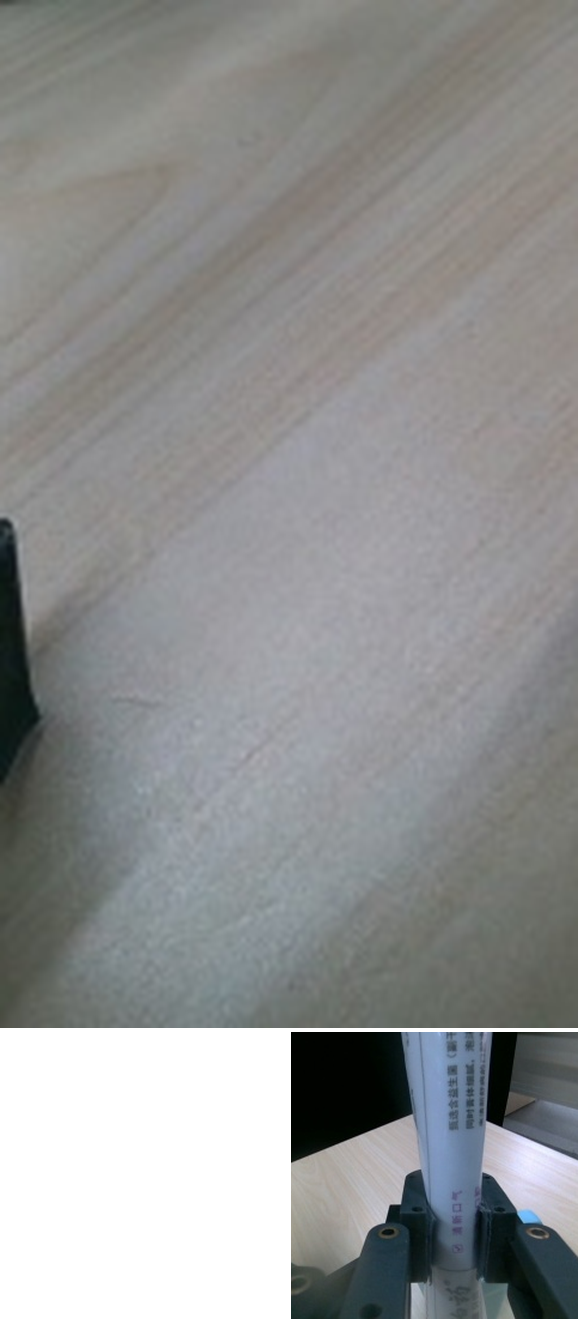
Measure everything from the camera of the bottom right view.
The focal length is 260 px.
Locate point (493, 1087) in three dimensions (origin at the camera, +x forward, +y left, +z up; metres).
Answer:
(1.341, -0.302, 0.451)

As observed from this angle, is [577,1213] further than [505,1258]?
Yes

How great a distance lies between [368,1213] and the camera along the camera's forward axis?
37.0 centimetres

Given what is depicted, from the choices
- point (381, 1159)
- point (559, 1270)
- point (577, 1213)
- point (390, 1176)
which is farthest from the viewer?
point (381, 1159)

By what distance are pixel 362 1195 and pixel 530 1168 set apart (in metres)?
0.268

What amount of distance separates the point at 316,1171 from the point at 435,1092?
1.504 feet

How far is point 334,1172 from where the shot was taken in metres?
0.460

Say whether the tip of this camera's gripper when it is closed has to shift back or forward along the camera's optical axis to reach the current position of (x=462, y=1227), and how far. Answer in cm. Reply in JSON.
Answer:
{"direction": "back", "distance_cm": 3.1}

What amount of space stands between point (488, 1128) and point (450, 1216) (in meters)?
0.479

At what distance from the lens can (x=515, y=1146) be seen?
47.2 centimetres

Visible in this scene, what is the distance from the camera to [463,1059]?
63mm

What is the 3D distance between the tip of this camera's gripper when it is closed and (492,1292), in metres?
0.113

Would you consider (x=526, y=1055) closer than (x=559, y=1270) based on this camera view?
No

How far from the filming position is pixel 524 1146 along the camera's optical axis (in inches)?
18.45

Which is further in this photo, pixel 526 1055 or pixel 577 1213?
pixel 526 1055

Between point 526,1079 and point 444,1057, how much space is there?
1.758 metres

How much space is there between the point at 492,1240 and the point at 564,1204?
0.312 m

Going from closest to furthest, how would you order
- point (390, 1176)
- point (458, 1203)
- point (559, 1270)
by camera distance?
point (559, 1270) → point (458, 1203) → point (390, 1176)

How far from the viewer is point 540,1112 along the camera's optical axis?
206.6 cm

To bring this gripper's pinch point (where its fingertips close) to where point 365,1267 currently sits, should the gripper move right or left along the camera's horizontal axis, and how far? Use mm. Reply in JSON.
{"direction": "left", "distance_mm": 20}

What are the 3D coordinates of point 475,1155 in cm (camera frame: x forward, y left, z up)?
(7.4, -1.2, 0.6)

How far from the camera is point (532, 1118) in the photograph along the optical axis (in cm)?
201.7

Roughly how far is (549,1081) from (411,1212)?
168.8cm

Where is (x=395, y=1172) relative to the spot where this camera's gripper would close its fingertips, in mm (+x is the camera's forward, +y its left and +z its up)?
(328, 71, 12)

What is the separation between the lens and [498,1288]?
188mm

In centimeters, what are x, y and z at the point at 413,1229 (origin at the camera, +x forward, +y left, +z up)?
(7.7, 0.6, -1.6)

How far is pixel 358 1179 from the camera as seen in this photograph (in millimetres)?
438
